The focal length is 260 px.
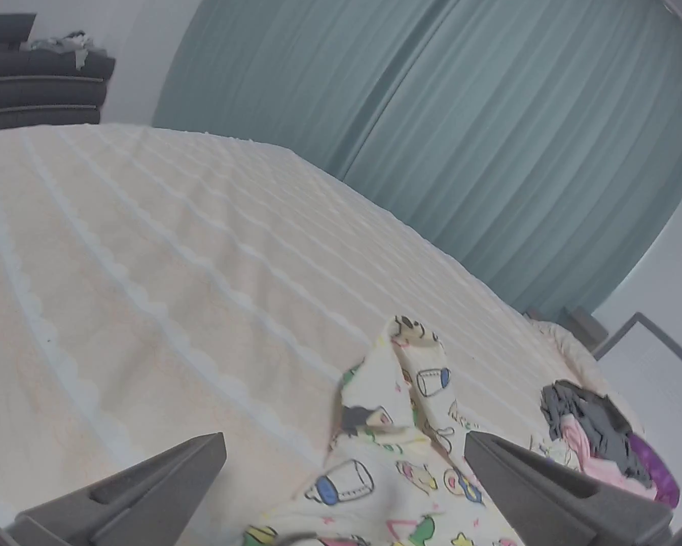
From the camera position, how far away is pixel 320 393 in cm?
19.6

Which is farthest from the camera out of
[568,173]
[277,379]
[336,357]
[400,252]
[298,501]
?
[568,173]

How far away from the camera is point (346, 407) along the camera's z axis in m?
0.16

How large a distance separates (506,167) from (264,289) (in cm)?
144.2

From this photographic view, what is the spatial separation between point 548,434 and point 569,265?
1417 millimetres

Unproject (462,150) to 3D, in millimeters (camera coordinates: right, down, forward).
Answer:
(618, -644, 1244)

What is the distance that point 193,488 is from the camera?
59 mm

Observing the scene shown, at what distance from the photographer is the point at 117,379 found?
0.394 ft

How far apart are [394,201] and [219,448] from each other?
145.3 cm

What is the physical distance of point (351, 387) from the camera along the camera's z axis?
0.17 meters

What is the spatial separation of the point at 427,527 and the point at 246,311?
0.748ft

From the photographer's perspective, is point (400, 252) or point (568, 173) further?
point (568, 173)

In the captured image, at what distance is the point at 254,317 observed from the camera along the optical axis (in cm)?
22.9

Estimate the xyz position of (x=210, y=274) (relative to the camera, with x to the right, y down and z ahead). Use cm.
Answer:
(-12.8, -0.1, 24.2)

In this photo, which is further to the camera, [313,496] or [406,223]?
[406,223]

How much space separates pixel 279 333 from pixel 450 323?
364 mm

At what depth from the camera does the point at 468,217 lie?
133.1 centimetres

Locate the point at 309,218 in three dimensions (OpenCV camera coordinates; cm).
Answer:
(-6.3, -11.1, 53.1)

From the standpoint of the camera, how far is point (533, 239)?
1.26 meters

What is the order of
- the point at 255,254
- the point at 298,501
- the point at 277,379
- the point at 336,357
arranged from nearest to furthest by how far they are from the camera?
the point at 298,501 < the point at 277,379 < the point at 336,357 < the point at 255,254

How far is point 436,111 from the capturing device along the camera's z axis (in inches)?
47.99

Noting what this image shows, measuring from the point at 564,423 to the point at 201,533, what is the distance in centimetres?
56.3

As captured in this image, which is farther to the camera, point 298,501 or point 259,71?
point 259,71
